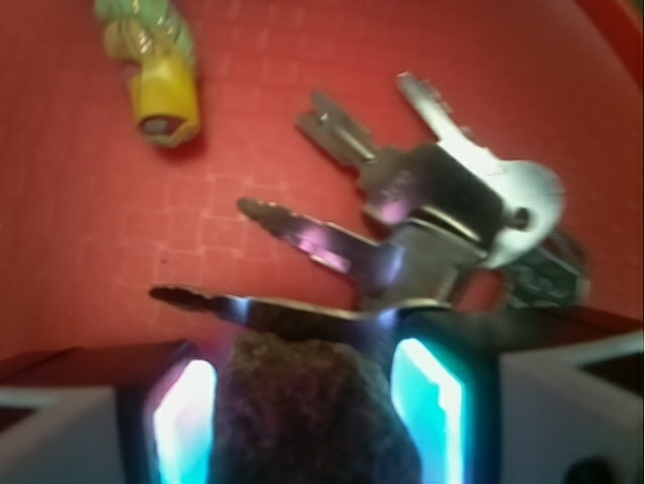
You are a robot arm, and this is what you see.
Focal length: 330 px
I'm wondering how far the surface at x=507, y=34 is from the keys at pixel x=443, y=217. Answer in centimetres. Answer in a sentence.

The vector from the keys at pixel x=443, y=217 to the surface at x=507, y=34 has a length of 6.5 cm.

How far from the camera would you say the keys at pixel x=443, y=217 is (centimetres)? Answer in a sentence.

The distance from the camera to the keys at pixel x=443, y=217 is 7.3 cm.

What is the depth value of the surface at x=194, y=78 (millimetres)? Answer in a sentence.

The surface at x=194, y=78 appears at a camera distance of 68 mm.

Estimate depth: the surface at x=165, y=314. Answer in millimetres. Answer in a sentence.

The distance from the camera to the surface at x=165, y=314 is 71 mm.

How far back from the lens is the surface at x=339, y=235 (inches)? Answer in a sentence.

The estimated depth of the surface at x=339, y=235 from the camera is 2.9 in.

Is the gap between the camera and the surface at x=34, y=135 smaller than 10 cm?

Yes.

